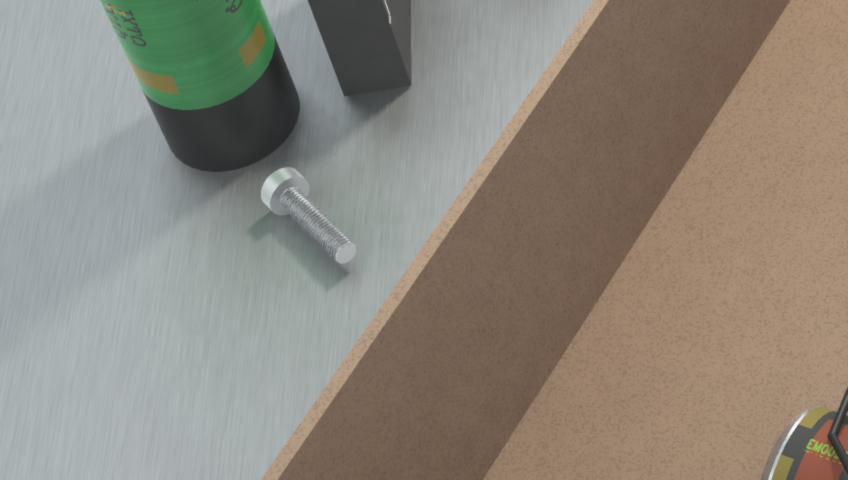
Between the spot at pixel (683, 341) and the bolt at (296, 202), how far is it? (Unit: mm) About 175 mm.
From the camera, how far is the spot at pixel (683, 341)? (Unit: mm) About 905 mm.
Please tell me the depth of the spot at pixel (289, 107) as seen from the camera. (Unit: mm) About 1018 mm.
